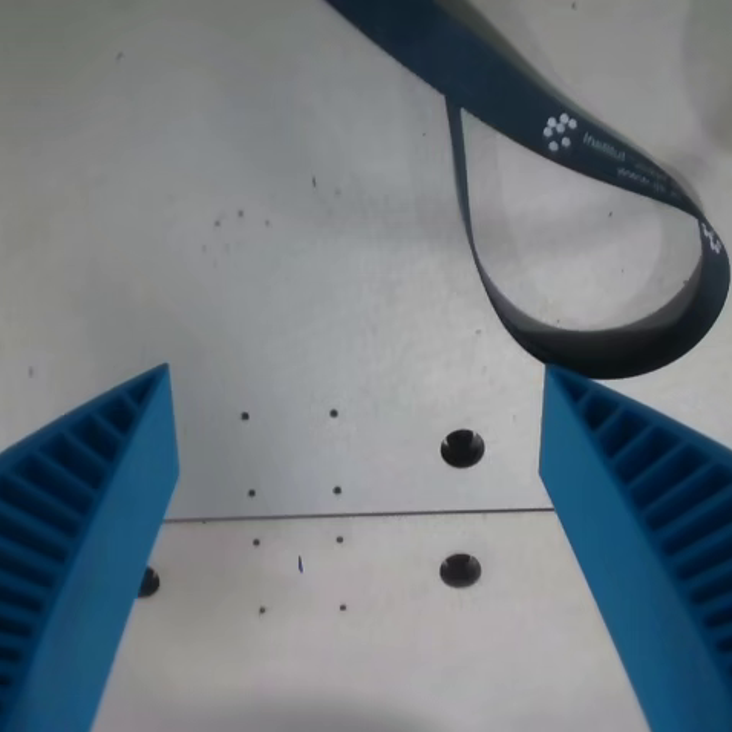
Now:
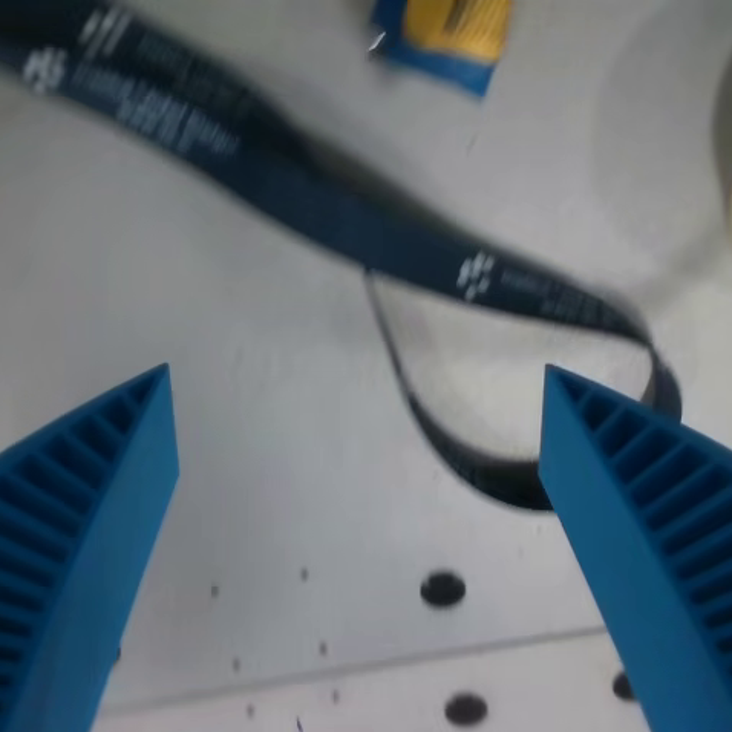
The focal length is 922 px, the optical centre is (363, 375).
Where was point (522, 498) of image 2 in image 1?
[558, 364]
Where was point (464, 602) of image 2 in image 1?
[480, 465]
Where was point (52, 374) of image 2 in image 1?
[130, 171]
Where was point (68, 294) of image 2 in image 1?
[160, 91]
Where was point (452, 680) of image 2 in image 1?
[453, 540]
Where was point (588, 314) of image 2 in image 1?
[657, 188]
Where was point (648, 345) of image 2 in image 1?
[703, 222]
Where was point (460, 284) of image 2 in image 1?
[544, 135]
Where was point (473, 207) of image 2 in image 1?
[566, 67]
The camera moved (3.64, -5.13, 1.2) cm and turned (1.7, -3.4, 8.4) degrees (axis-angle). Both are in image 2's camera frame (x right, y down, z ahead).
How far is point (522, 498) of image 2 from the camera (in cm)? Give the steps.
Same point in image 1: (558, 364)
Lens distortion: small
With the camera's turn undone = (558, 364) rotated by (-1.7, 3.4, -8.4) degrees = (614, 358)
Disparity in y = 358 - 498 = -140 px
Pixels from centre = 358 - 375 = -17 px
Depth = (focal length · move down - pixels from centre · move ahead) / disparity = (922 · (-5.13) - (-17) · 1.2) / (-140) = (-4729.86 - (-20.4)) / (-140) = -4709.46 / (-140) = 33.6 cm
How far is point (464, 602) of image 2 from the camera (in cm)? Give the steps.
Same point in image 1: (480, 465)
Lens distortion: small
With the camera's turn undone = (480, 465) rotated by (-1.7, 3.4, -8.4) degrees = (550, 471)
Disparity in y = 471 - 602 = -131 px
Pixels from centre = 471 - 375 = 96 px
Depth = (focal length · move down - pixels from centre · move ahead) / disparity = (922 · (-5.13) - 96 · 1.2) / (-131) = (-4729.86 - 115.2) / (-131) = -4845.06 / (-131) = 37.0 cm
